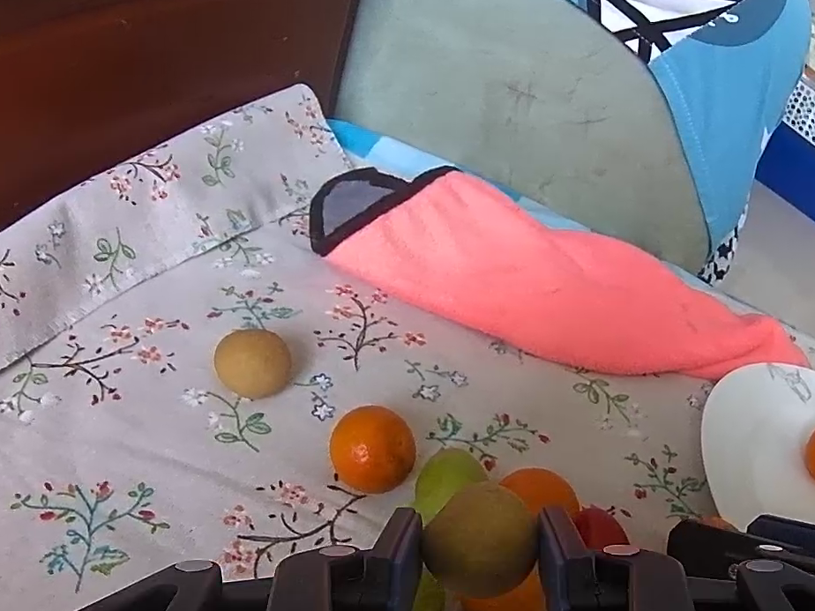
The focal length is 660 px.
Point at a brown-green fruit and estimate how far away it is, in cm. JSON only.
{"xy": [482, 540], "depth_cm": 13.7}
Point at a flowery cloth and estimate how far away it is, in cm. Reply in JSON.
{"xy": [35, 437], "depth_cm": 20.4}
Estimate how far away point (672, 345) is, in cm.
34.1
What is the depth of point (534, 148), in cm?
46.0
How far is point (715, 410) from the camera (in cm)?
30.9
